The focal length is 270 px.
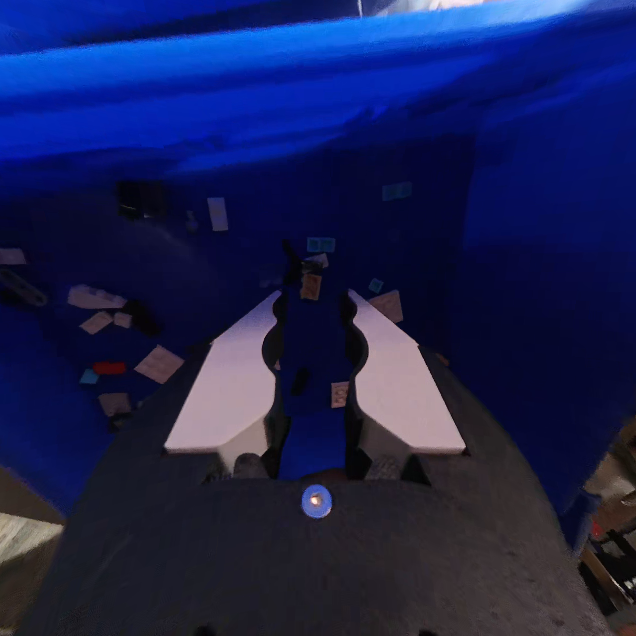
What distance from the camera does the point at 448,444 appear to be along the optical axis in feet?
0.213

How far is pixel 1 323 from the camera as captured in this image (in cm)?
13.6

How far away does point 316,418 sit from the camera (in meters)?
0.224

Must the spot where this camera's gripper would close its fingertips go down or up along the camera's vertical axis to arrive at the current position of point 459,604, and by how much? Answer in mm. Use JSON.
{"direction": "down", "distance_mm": 57}

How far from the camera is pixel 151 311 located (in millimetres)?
161

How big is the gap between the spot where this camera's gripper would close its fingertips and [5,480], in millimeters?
285

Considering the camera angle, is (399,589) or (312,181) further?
(312,181)

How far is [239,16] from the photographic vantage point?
105mm

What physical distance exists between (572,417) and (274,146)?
18.9cm

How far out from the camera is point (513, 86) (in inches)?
3.00

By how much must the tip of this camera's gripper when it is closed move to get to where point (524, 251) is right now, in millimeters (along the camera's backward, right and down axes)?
(19, 105, -19)

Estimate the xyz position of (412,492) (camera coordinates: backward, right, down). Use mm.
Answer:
(-52, 19, 34)

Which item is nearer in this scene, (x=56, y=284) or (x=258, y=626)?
(x=258, y=626)

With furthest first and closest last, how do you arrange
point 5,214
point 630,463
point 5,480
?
1. point 630,463
2. point 5,480
3. point 5,214

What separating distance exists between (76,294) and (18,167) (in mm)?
82

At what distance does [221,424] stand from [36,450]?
0.152 m

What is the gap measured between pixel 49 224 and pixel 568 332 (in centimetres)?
25.5

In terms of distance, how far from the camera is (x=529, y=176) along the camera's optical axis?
0.402 ft

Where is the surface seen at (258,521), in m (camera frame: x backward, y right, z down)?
(-0.047, -0.011, 0.036)

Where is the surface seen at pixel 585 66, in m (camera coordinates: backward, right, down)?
(-0.071, 0.071, -0.067)

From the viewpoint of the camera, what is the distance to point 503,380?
172 millimetres

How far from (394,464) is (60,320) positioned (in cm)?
19.1

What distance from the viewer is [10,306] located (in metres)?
0.140

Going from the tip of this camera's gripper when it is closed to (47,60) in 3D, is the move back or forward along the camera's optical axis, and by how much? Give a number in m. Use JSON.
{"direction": "back", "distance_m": 0.116}

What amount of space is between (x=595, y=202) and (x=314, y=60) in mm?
122

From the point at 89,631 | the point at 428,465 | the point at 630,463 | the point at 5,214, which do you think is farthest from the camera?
the point at 630,463

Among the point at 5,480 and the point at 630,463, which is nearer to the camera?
the point at 5,480
